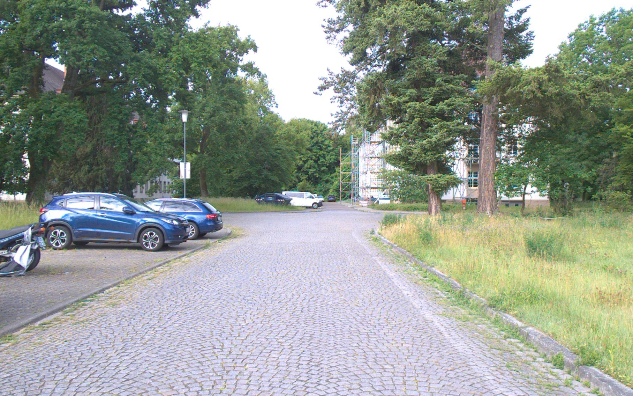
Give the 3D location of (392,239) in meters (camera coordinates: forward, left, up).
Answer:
(19.42, -2.63, -1.37)

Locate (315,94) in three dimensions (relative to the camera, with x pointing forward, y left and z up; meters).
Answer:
(33.32, 0.08, 5.82)

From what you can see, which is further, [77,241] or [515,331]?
[77,241]

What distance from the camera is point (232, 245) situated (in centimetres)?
1851

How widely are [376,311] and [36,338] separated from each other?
4239mm

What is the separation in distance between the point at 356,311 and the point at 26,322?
430cm

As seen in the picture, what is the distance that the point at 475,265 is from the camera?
11037mm

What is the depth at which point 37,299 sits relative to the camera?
883 centimetres

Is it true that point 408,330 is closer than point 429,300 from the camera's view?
Yes

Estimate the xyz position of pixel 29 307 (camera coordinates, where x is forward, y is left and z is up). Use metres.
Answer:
(8.35, 4.21, -1.52)

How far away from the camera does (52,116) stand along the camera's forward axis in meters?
32.5

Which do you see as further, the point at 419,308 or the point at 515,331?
the point at 419,308

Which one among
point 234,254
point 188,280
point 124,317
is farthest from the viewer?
point 234,254

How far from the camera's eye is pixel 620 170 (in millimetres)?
36937

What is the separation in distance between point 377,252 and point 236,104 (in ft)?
187

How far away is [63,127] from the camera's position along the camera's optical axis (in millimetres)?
37144

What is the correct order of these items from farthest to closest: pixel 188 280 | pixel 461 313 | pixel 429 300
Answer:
pixel 188 280 → pixel 429 300 → pixel 461 313

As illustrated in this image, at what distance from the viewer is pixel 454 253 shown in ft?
40.3

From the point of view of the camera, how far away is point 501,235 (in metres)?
16.0

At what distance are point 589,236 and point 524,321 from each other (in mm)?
9310

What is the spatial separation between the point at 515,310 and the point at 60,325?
19.2ft

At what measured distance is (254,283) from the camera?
9858mm

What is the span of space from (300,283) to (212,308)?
8.30 feet
